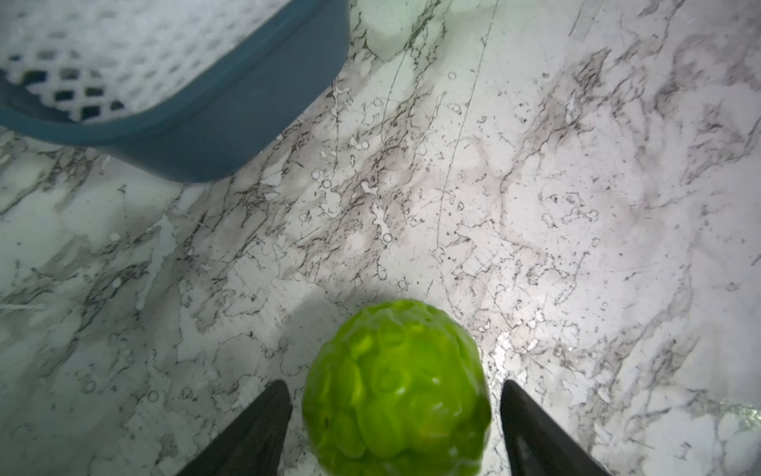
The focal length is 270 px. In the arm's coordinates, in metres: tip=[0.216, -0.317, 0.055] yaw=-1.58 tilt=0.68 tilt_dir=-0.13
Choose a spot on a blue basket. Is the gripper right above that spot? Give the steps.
Blue basket: at (199, 134)
Spot straight below the gripper: (389, 393)
Offset right in the picture ≈ -0.076 m
Offset up in the picture ≈ 0.091 m
Picture right, in the arm's axes = (cos(yaw), sin(yaw)) = (cos(-1.58), sin(-1.58)) = (-0.009, -1.000)
Picture up, in the arm's axes = (-sin(yaw), cos(yaw)) = (1.000, -0.009)
Move = offset right · picture right + offset up · picture up = -0.076 · (-0.009, -1.000) + 0.091 · (1.000, -0.009) = (0.092, 0.075) m
New position = tip + move = (0.216, -0.317) + (0.092, 0.075) = (0.308, -0.242) m
Length of the move = √(0.092² + 0.075²) = 0.119 m
Lined up (within 0.02 m)? 0.119 ≥ 0.02, so no
